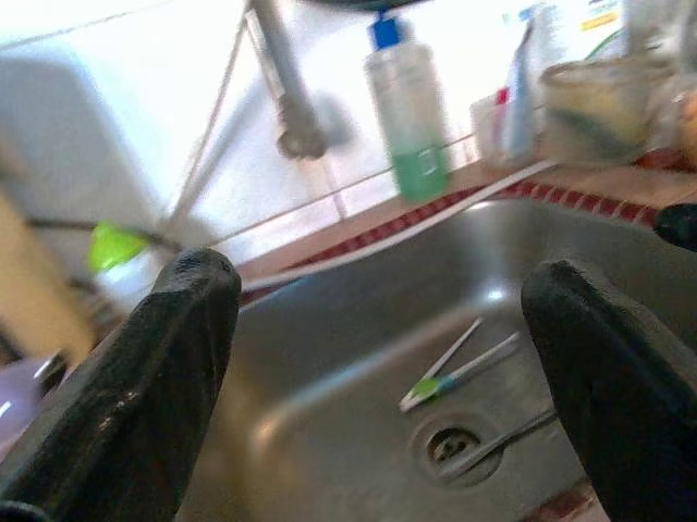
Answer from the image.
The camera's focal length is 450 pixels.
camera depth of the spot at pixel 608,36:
52 centimetres
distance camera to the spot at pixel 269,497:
40 centimetres
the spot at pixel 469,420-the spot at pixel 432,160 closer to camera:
the spot at pixel 469,420
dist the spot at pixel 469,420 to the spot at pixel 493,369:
7 centimetres
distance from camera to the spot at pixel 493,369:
47 centimetres
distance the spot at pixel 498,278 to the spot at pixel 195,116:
38 centimetres
